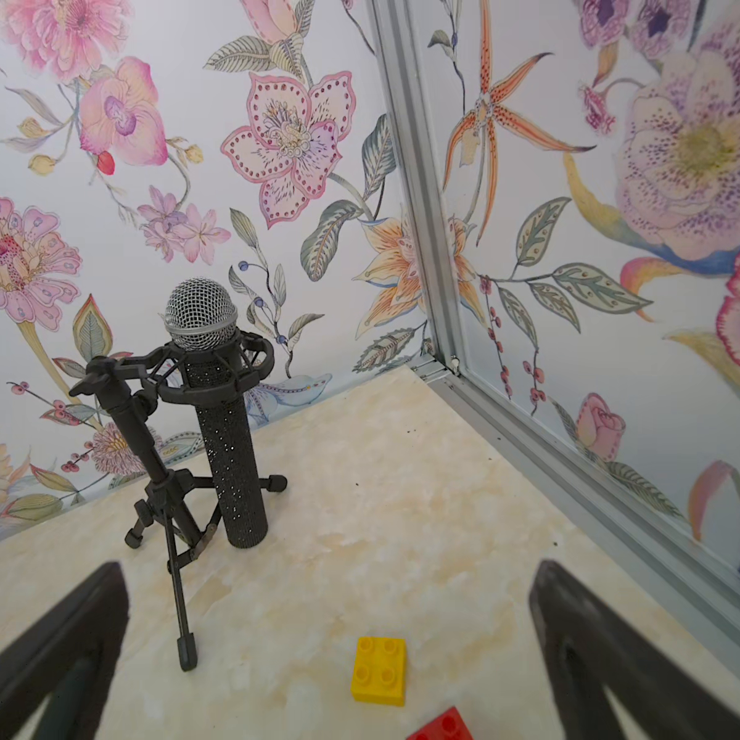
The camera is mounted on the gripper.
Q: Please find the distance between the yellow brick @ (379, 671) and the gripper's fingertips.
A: 21.4 centimeters
